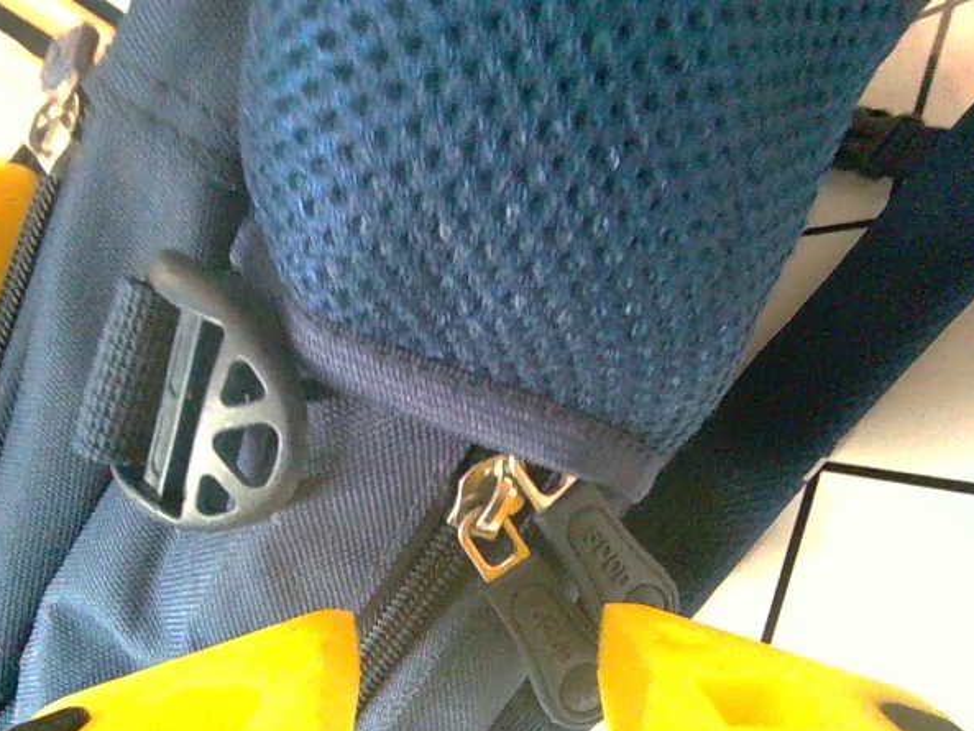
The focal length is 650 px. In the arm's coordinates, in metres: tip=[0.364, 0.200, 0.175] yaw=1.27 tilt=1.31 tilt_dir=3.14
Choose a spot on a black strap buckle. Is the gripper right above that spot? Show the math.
Black strap buckle: pixel (211, 403)
Spot straight below the gripper: (527, 656)
Offset right in the picture ≈ 0.002 m
Offset up in the picture ≈ 0.018 m
Picture right, in the arm's axes = (cos(yaw), sin(yaw)) = (cos(1.27), sin(1.27)) = (0.296, 0.955)
Picture up, in the arm's axes = (-sin(yaw), cos(yaw)) = (-0.955, 0.296)
Move = offset right × picture right + offset up × picture up = 0.002 × (0.296, 0.955) + 0.018 × (-0.955, 0.296) = (-0.017, 0.007) m
Goal = tip + move = (0.364, 0.200) + (-0.017, 0.007) = (0.347, 0.207) m
Distance to move = √((-0.017)² + 0.007²) = 0.018 m
Lined up (within 0.02 m)? 0.018 < 0.02, so yes
